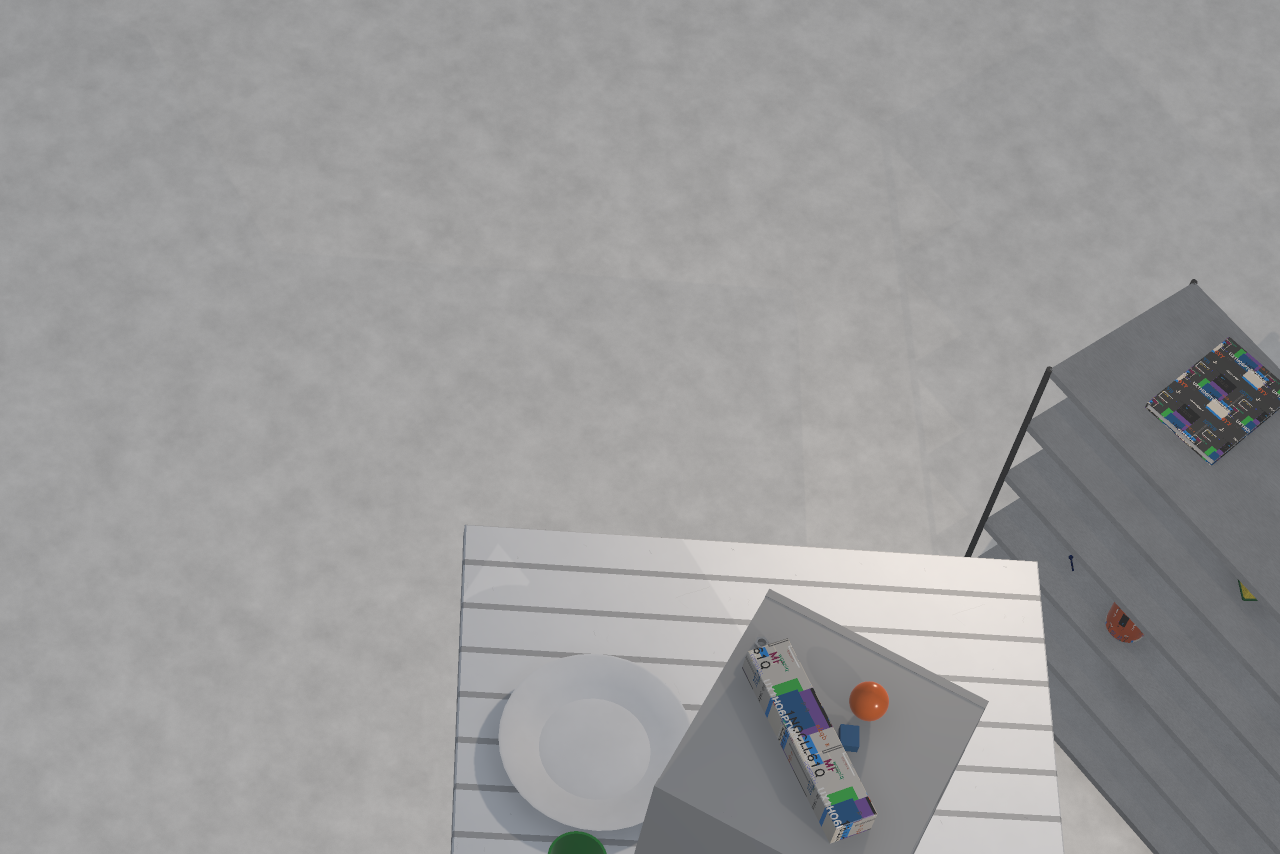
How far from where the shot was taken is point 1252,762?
3944 mm

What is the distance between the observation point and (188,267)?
14.837 ft

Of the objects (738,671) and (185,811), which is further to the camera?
(185,811)

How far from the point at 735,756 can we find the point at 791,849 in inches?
4.35

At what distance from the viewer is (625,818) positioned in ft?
10.396

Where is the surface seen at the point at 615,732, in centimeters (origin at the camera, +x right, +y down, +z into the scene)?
(-2.8, 35.5, 324.4)

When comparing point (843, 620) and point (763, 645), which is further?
point (843, 620)

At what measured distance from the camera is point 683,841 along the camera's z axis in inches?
109.31

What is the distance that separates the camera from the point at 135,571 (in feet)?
13.792

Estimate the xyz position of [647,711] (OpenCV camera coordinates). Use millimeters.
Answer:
(9, 332, 3259)

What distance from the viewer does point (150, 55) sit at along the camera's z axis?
475.4 centimetres

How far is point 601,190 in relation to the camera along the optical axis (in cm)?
471.6

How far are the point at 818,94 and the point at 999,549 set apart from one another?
103.3 centimetres

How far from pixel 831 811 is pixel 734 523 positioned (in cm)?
171.1

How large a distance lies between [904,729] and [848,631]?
120 mm

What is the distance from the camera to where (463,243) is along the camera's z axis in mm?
4619

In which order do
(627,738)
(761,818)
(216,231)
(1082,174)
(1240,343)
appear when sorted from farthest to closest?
(1082,174) > (216,231) > (1240,343) > (627,738) > (761,818)
